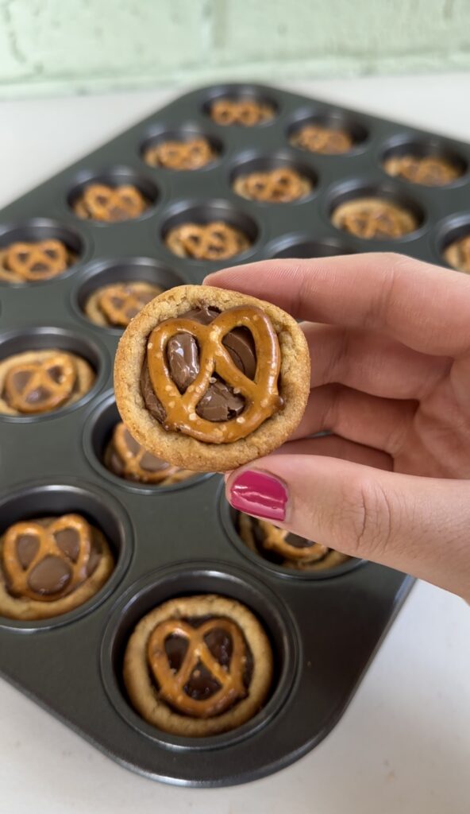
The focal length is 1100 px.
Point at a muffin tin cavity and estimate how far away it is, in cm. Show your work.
Location: (194, 587)
Edges: (104, 636), (298, 649)
Size in the image = sqrt((298 - 104)^2 + (649 - 636)^2) = 194 px
True size: about 5.1 cm
Depth = focal length * true size / size in the image = 1100 * 5.1 / 194 = 28.9 cm
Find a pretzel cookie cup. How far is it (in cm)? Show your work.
Location: (210, 377)
Edges: (114, 378), (308, 377)
Size in the image = sqrt((308 - 114)^2 + (378 - 377)^2) = 194 px
True size: about 4.4 cm
Depth = focal length * true size / size in the image = 1100 * 4.4 / 194 = 24.9 cm
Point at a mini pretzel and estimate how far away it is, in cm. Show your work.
Location: (221, 366)
Edges: (163, 408), (275, 338)
Size in the image = sqrt((275 - 163)^2 + (408 - 338)^2) = 132 px
True size: about 3.0 cm
Depth = focal length * true size / size in the image = 1100 * 3.0 / 132 = 25.0 cm
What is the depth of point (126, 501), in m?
0.312
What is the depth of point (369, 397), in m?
0.323
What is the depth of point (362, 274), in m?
0.290
